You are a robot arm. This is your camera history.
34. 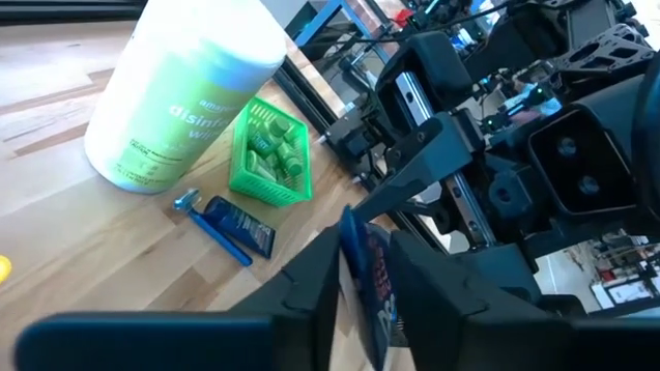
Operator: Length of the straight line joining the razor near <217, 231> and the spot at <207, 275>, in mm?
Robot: About 52 mm
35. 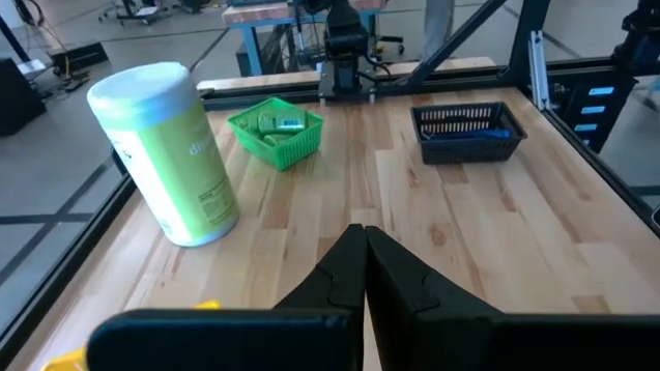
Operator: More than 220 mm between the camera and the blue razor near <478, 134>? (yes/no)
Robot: Yes
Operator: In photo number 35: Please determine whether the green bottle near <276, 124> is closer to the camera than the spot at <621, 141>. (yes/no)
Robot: Yes
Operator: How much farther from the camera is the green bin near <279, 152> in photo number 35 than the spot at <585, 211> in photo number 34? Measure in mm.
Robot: 389 mm
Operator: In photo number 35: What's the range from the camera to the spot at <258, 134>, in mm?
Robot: About 579 mm
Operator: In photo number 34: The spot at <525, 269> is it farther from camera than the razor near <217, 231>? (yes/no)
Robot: No
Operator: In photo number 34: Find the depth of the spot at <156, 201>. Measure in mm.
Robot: About 378 mm
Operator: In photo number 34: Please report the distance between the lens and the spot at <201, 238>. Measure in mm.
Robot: About 394 mm
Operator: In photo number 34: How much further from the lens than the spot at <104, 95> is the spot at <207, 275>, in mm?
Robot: About 63 mm
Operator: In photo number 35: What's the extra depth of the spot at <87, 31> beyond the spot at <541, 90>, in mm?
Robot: About 4368 mm
